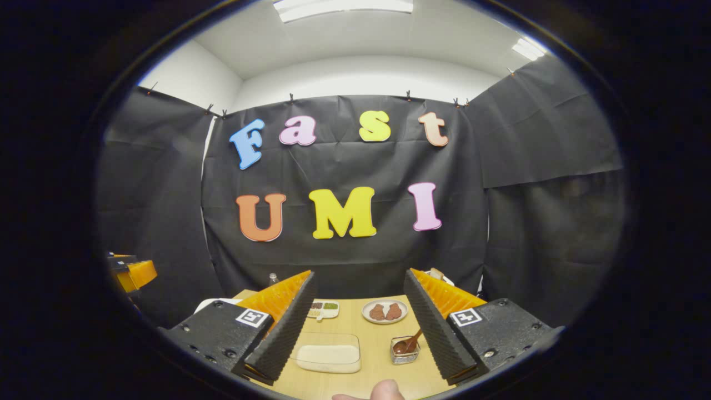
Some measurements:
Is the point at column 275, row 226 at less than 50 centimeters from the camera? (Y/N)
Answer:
N
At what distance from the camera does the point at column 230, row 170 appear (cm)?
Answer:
about 86.5 centimeters
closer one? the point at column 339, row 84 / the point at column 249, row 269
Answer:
the point at column 249, row 269
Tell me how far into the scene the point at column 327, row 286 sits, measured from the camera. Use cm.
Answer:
about 91.0 centimeters
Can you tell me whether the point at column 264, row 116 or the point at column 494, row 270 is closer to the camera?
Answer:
the point at column 494, row 270
